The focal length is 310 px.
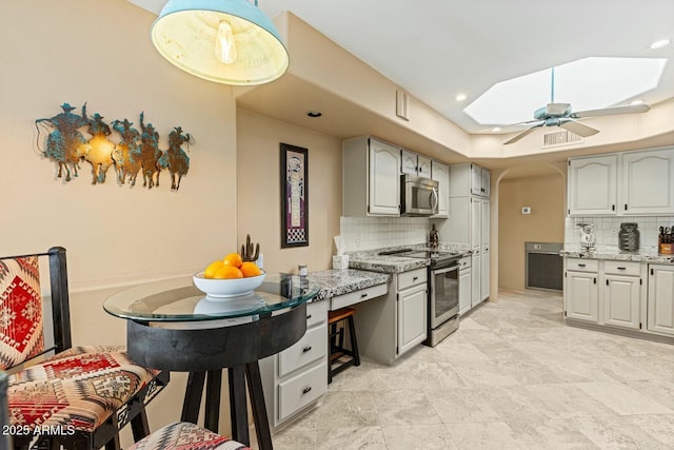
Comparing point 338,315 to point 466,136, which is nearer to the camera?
point 338,315

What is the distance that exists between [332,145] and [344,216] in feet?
2.36

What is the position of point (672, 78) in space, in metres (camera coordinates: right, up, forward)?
(2.82, 1.23, 2.63)

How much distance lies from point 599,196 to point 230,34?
15.5ft

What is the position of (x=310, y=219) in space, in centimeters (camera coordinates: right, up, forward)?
(-25, 5, 288)

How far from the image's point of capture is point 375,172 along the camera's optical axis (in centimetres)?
310

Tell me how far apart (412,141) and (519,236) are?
410 centimetres

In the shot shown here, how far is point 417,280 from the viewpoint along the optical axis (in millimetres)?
3080

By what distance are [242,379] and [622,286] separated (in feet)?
14.5

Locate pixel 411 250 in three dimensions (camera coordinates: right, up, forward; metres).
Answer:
(0.97, -0.33, 4.10)

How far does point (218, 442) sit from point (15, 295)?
3.04 feet

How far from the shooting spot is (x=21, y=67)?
132cm

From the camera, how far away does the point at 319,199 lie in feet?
9.76

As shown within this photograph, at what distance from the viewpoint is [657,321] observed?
3451mm

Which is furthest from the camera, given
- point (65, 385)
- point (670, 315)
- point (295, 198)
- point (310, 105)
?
point (670, 315)

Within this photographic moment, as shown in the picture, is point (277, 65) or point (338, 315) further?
point (338, 315)

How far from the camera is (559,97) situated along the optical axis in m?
3.25

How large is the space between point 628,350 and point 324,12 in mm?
4229

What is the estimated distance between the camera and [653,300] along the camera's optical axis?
347 cm

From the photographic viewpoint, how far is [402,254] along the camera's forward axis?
369 cm

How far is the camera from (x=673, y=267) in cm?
335

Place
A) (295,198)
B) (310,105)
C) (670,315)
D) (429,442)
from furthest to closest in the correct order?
(670,315)
(295,198)
(310,105)
(429,442)

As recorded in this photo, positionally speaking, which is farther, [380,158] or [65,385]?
[380,158]
